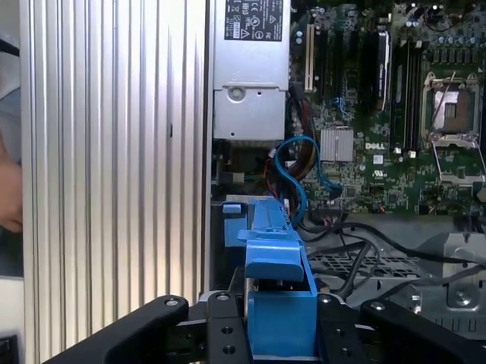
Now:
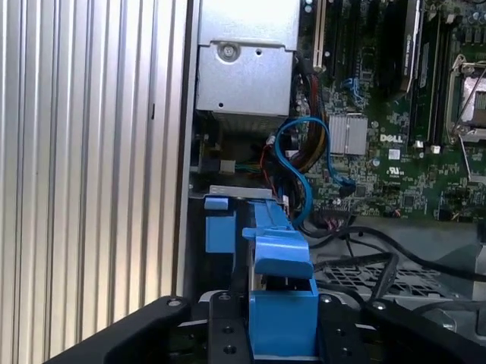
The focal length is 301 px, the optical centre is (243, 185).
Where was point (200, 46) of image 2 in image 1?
[215, 90]
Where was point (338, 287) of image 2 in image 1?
[332, 272]
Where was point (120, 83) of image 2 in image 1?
[142, 108]
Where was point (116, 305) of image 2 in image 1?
[146, 298]
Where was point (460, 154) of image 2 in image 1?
[433, 157]
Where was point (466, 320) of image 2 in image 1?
[438, 294]
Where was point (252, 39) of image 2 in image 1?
[254, 83]
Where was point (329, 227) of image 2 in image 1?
[324, 223]
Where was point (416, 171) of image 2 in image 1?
[397, 173]
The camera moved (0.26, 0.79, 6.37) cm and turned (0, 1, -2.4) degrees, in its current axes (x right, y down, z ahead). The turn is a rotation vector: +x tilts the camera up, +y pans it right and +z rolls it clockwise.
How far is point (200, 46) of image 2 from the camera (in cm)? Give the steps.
In image 1: (215, 90)
Lens distortion: small
Corrected for the turn = (215, 90) rotated by (0, -1, 2.4) degrees = (214, 89)
Parallax in y = 89 − 46 = 43 px
Pixels from centre = 89 − 185 = -96 px
Depth = (focal length × move down − pixels from centre × move ahead) / parallax = (301 × 0.79 − (-96) × 6.37) / 43 = (237.79 − (-611.52)) / 43 = 849.31 / 43 = 19.8 cm
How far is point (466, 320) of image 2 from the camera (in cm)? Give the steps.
In image 1: (438, 294)
Lens distortion: small
Corrected for the turn = (438, 294) rotated by (0, -1, 2.4) degrees = (426, 301)
Parallax in x = 426 − 466 = -40 px
Pixels from centre = 426 − 243 = 183 px
Depth = (focal length × move right − pixels from centre × move ahead) / parallax = (301 × 0.26 − 183 × 6.37) / (-40) = (78.26 − 1165.71) / (-40) = -1087.45 / (-40) = 27.2 cm
